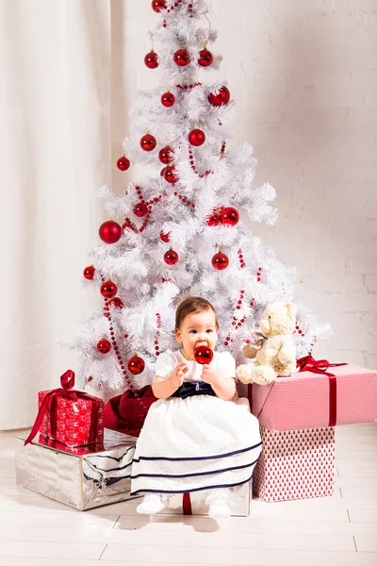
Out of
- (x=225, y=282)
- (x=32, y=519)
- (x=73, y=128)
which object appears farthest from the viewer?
(x=73, y=128)

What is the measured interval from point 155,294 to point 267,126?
119 cm

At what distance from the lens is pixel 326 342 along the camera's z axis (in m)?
3.41

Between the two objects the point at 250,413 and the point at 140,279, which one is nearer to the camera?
the point at 250,413

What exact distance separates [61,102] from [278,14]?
1.05 m

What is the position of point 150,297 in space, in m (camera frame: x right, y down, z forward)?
(-0.14, 0.05, 2.65)

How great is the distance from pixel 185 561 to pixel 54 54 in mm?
2279

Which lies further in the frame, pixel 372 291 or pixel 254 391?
pixel 372 291

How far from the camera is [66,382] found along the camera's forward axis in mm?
2314

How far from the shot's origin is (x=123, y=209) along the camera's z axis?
2.65 meters

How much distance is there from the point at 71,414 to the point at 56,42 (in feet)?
5.80

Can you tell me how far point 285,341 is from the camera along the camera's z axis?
87.3 inches

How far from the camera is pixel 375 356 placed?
3.39m

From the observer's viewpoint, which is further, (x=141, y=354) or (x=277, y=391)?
(x=141, y=354)

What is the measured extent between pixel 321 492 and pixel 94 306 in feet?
4.84

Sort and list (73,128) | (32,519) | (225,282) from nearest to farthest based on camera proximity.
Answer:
(32,519)
(225,282)
(73,128)

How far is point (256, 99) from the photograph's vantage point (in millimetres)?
3385

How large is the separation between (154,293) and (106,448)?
1.99ft

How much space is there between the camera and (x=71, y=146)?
3328mm

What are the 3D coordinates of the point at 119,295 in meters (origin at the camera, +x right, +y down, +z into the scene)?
(-0.25, 0.05, 2.71)

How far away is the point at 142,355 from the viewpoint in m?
2.61

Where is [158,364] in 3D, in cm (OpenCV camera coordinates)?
(-9, 24, 221)

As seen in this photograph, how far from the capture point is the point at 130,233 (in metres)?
2.63
